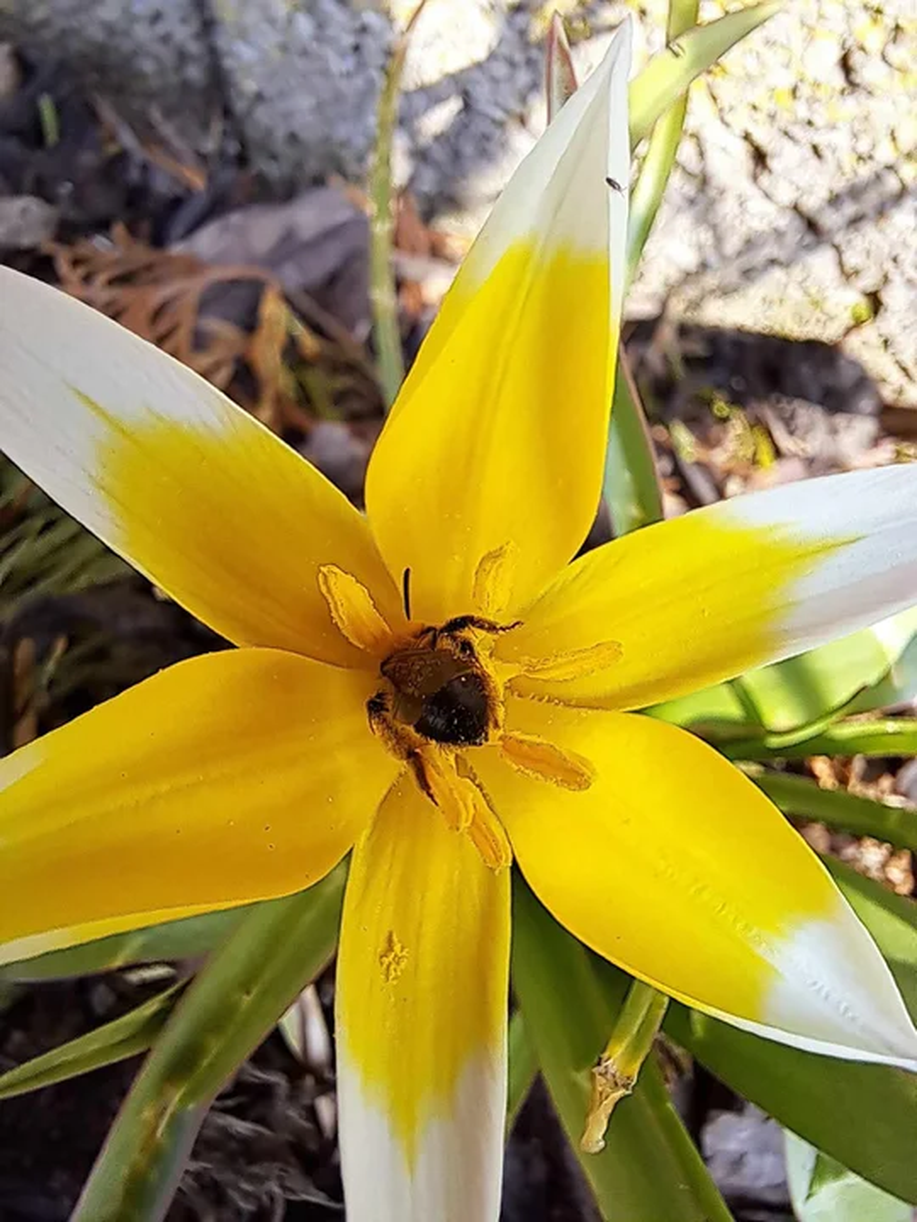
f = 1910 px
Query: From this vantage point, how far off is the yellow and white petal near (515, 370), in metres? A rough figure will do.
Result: 0.10 m
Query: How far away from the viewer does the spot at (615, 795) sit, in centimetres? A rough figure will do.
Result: 10 cm
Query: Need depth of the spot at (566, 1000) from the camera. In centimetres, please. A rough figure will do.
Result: 11 cm
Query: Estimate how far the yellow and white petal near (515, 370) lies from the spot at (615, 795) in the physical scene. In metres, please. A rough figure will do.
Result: 0.02 m
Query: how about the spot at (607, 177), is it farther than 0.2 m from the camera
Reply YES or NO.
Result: NO
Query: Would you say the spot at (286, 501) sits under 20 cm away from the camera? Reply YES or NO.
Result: YES
